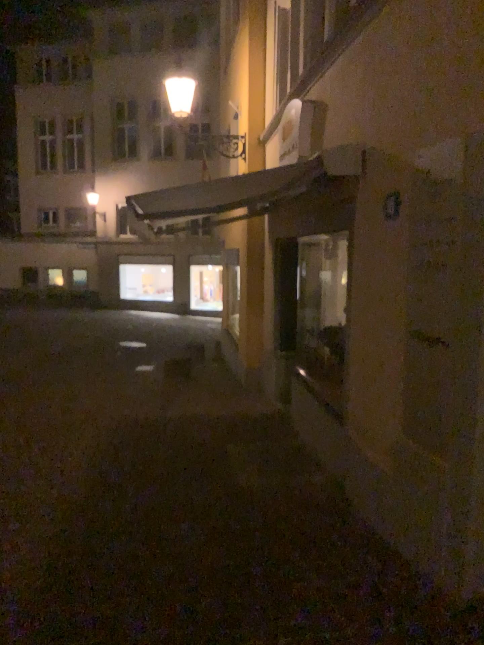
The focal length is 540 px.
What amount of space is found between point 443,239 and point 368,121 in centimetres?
125

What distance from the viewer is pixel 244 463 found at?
4.63m

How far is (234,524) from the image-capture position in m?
3.55

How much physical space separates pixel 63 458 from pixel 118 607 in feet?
7.04

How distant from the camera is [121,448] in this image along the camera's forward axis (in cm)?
493

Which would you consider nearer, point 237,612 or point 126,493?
point 237,612

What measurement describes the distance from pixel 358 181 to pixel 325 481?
90.9 inches

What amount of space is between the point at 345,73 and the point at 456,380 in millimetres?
2575

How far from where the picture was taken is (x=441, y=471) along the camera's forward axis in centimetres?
277

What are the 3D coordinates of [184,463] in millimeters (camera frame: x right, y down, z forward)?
(-491, 1279, 4672)

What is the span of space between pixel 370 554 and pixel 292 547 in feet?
1.50

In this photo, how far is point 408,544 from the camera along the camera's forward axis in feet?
10.0

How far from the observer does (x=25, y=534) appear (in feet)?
11.2

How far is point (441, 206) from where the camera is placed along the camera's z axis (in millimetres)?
2748

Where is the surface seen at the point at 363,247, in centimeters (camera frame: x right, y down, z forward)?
(83, -47, 370)

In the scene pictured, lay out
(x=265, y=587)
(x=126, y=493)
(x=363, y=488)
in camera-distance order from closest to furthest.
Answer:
(x=265, y=587) → (x=363, y=488) → (x=126, y=493)

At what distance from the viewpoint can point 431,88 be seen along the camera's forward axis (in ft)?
9.18

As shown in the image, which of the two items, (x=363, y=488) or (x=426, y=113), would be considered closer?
(x=426, y=113)

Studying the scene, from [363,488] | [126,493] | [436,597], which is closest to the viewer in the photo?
[436,597]

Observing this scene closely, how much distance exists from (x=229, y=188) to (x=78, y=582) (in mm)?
2965

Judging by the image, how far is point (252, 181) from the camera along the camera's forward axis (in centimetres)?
429

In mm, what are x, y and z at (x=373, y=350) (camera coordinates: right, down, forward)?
(893, 235, 3658)
